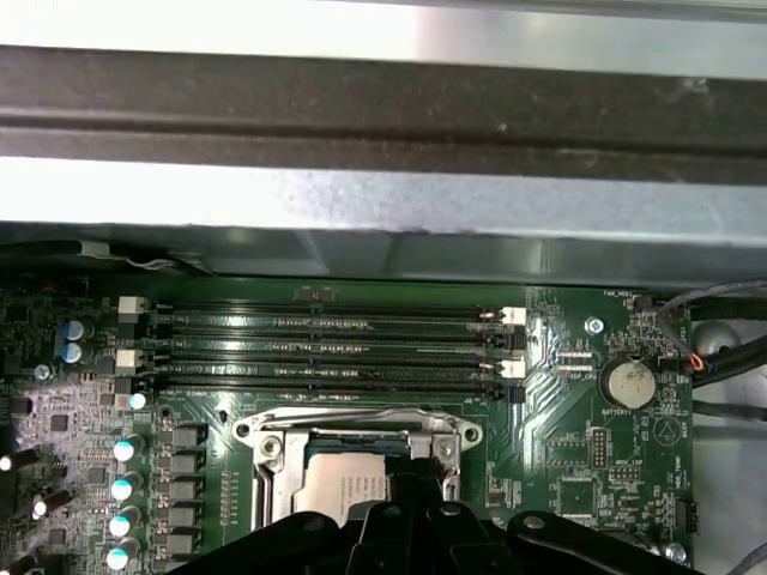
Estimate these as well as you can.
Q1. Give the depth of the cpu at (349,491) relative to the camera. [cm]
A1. ~18.6 centimetres

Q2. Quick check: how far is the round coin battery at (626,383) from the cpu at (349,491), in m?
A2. ~0.121 metres

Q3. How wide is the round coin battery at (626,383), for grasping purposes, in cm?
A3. ~2.3 centimetres

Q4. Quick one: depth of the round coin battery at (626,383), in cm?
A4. ~19.5 centimetres

